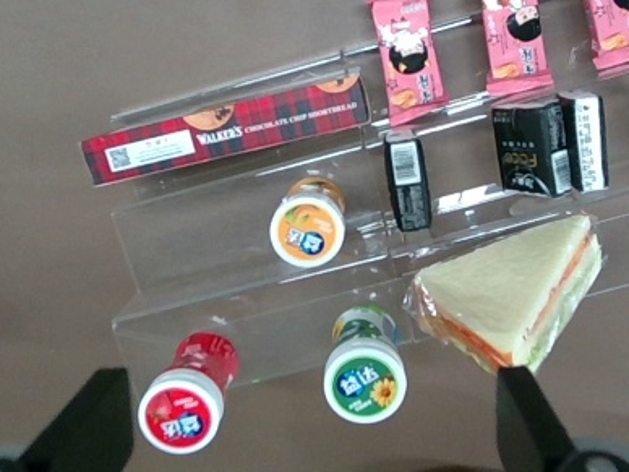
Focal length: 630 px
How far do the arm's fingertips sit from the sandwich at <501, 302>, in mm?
Approx. 274 mm.
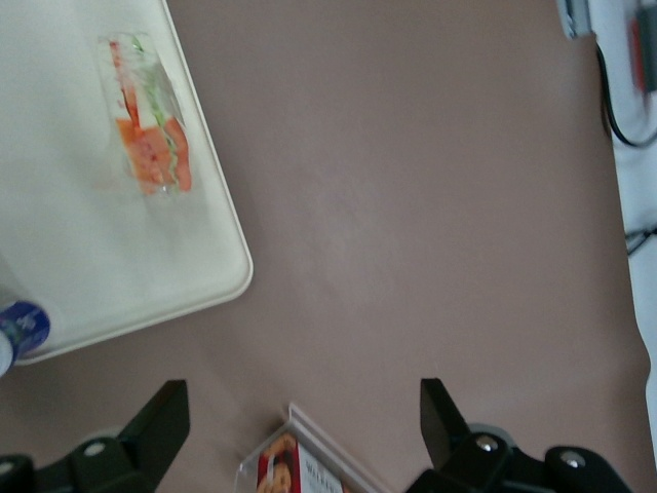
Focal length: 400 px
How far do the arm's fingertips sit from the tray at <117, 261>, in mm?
Approx. 318 mm.
